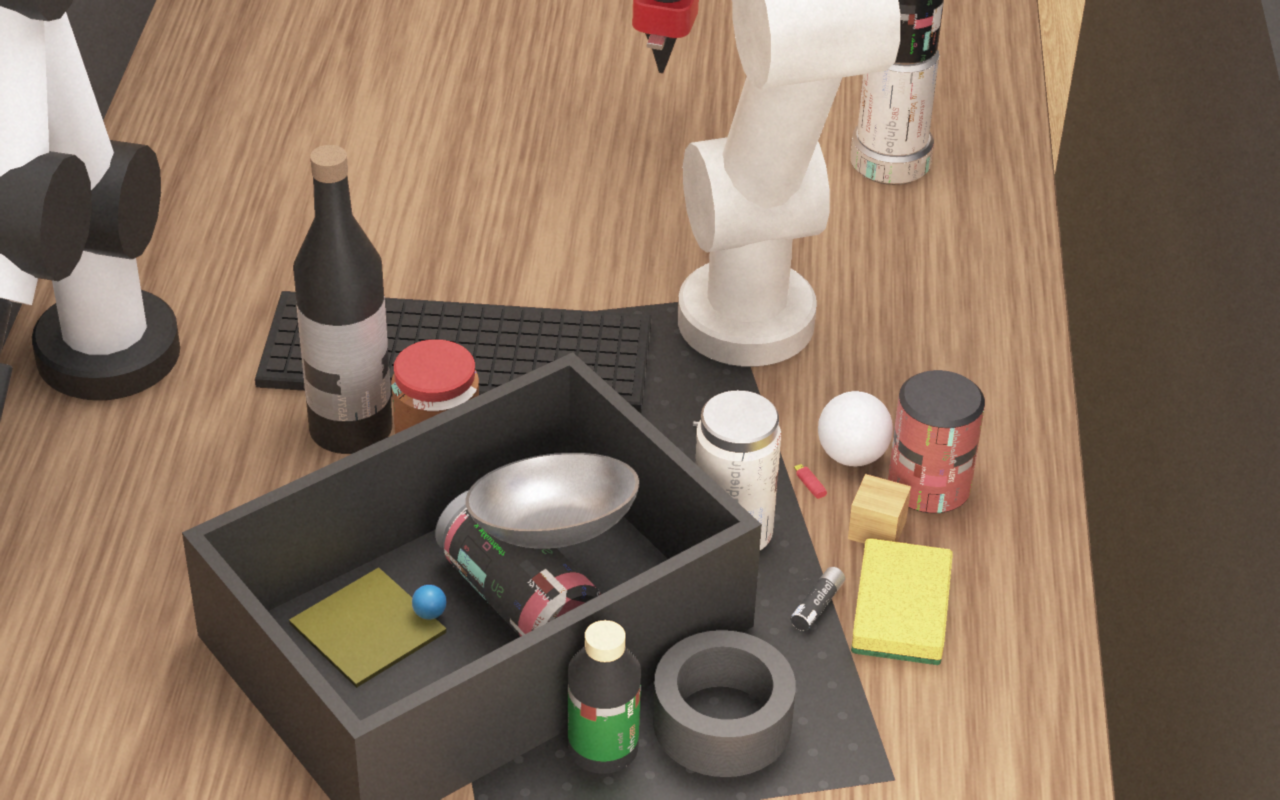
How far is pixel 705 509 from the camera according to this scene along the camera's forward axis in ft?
6.179

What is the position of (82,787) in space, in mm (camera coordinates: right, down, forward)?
(-431, 300, 1780)

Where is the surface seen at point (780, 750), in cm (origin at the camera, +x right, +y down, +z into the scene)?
(11.1, 27.6, 181.5)

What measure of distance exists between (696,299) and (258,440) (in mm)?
434

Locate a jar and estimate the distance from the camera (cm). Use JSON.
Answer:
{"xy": [742, 452], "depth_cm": 189.6}

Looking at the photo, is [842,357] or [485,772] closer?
[485,772]

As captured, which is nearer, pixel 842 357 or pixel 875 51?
pixel 875 51

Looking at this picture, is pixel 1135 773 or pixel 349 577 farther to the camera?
pixel 1135 773

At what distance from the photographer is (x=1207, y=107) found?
2213 mm

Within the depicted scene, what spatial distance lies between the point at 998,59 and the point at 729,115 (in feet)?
1.073

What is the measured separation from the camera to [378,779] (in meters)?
1.713

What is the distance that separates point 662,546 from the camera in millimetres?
1973

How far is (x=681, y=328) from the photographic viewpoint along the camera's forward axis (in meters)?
2.194

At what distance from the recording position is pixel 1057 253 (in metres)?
2.311

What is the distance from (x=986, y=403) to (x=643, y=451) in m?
0.382

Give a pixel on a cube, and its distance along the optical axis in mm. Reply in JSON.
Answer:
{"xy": [879, 510], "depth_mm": 1970}

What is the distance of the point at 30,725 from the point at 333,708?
0.965 feet

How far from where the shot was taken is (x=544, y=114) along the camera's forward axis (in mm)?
2474

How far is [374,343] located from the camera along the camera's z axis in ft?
6.563
